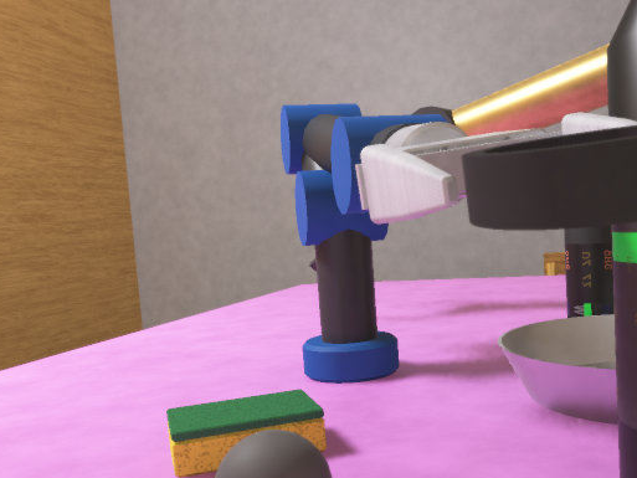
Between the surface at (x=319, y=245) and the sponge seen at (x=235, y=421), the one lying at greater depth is the surface at (x=319, y=245).
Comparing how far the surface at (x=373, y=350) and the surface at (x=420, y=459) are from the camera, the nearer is the surface at (x=420, y=459).
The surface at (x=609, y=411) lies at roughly 447 mm from the camera.
